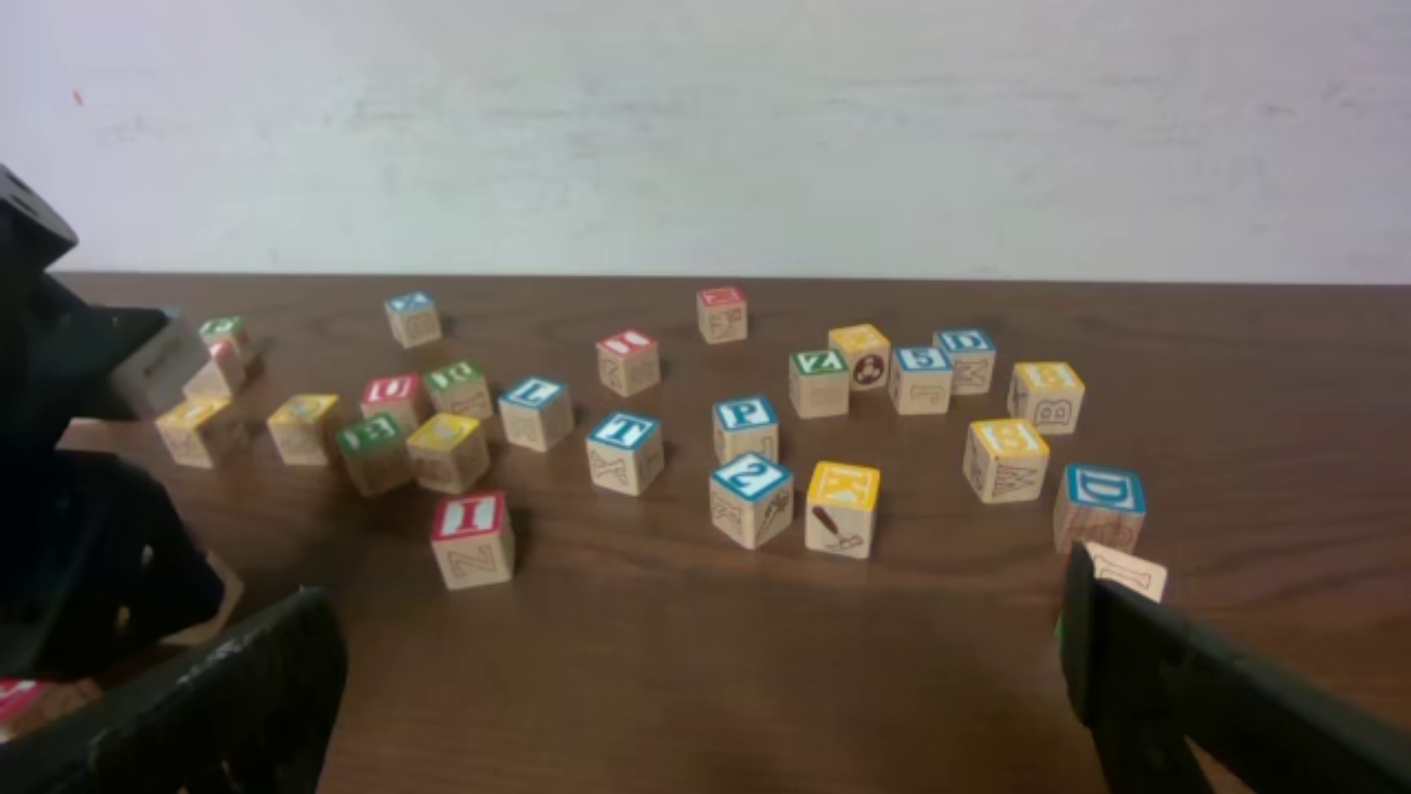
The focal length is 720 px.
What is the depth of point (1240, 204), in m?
0.55
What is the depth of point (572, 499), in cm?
37.9
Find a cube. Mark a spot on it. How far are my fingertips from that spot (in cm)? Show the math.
Where the fingertips would meet: at (696, 656), depth ≈ 9.5 cm
Cube: at (841, 519), depth ≈ 32.4 cm
Forward = object depth - fingertip depth = 32.4 - 9.5 = 22.9 cm
Right of the fingertips ≈ 6.5 cm
Down from the fingertips ≈ 2.2 cm
Distance = sqrt(forward^2 + right^2 + down^2) = sqrt(22.9^2 + 6.5^2 + 2.2^2) = 23.9 cm
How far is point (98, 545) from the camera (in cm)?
21.7
